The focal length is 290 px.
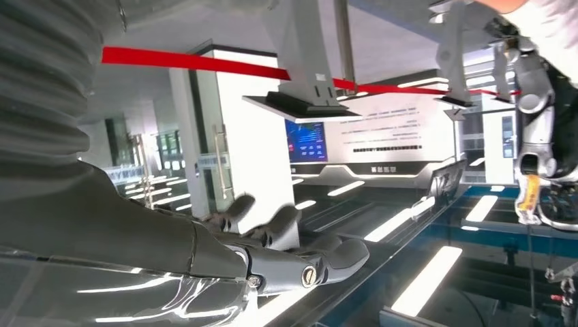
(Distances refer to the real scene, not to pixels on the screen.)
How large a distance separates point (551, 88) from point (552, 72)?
9.8cm

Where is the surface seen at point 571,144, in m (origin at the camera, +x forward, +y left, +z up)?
(1.363, -1.328, 0.110)

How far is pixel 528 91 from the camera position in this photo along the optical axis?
1319 mm

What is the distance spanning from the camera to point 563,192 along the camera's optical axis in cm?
152.8

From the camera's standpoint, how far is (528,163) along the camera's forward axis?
1.389m

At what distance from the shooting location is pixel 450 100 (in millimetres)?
2913

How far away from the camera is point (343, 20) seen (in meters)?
1.756

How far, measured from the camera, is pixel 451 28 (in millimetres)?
2959

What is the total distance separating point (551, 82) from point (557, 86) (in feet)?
0.120

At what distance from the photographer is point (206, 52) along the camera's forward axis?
3255mm

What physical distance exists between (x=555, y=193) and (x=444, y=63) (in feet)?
6.265

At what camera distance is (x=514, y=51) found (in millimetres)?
1360

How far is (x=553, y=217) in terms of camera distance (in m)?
1.551

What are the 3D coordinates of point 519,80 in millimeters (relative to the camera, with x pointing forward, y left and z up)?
(1347, -1075, 403)

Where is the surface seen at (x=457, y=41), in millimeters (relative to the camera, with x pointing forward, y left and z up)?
(2930, -1703, 1267)

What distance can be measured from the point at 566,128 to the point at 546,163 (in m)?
0.194

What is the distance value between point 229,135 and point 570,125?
2710mm
